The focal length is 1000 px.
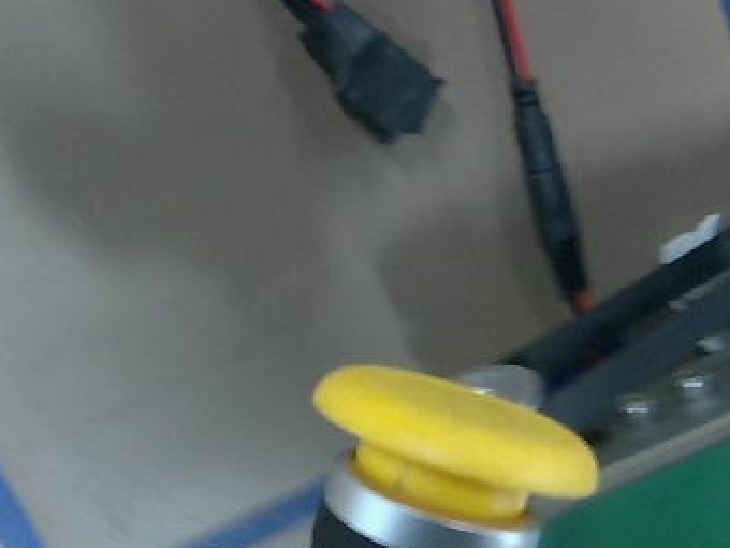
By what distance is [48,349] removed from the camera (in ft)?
0.84

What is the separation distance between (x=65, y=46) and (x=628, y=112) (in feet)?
0.50

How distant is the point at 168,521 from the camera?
277 millimetres

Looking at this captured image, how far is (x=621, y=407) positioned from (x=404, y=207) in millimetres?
78

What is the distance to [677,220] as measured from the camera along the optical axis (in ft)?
0.95

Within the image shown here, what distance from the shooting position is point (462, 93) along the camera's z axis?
26.8 cm

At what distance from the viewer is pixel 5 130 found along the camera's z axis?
0.24m

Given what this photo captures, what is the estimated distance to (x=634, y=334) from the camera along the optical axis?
9.34 inches

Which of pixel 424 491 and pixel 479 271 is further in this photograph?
pixel 479 271

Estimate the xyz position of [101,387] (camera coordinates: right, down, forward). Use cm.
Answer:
(-7.0, 3.1, 26.3)

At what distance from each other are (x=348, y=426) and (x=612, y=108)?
0.17 meters

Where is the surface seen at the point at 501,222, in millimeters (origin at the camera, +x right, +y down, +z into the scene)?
(38, -14, 278)

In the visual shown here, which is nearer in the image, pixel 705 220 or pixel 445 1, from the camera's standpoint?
pixel 445 1

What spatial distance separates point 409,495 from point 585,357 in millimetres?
120

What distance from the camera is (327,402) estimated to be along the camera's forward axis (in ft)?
0.46

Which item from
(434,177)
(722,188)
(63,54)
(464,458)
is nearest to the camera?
(464,458)

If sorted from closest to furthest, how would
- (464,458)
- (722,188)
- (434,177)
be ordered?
(464,458), (434,177), (722,188)

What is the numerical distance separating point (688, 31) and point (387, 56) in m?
0.09

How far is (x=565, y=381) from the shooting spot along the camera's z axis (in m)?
0.23

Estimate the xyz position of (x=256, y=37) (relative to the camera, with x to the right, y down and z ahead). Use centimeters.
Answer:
(-2.8, -6.0, 25.1)

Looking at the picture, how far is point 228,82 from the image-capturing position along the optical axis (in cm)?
25.3

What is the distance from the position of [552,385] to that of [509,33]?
3.80 inches

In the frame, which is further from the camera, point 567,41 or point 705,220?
point 705,220
